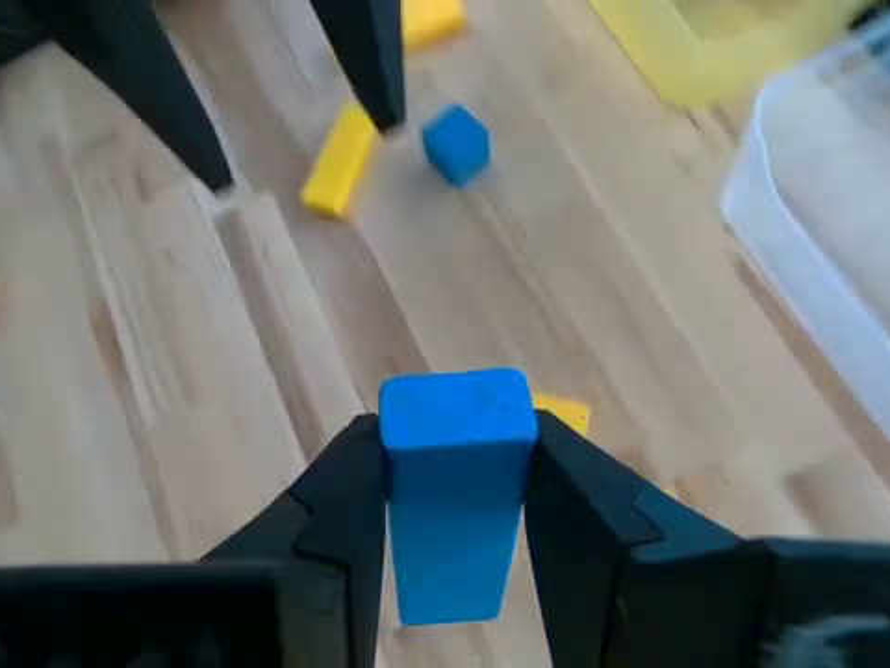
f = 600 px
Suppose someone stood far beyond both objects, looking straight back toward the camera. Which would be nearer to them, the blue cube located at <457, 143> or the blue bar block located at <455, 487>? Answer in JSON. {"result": "the blue cube"}
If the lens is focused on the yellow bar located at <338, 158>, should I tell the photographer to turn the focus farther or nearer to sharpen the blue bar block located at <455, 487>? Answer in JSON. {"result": "nearer"}
